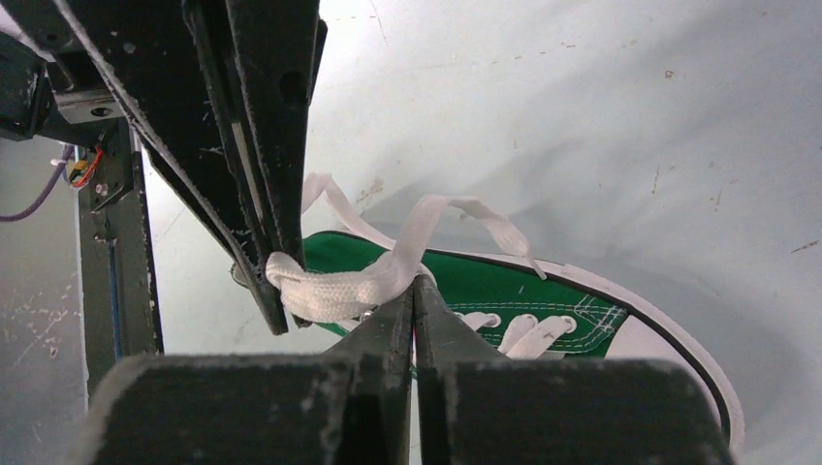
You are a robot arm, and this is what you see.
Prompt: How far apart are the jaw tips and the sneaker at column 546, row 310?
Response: 82 mm

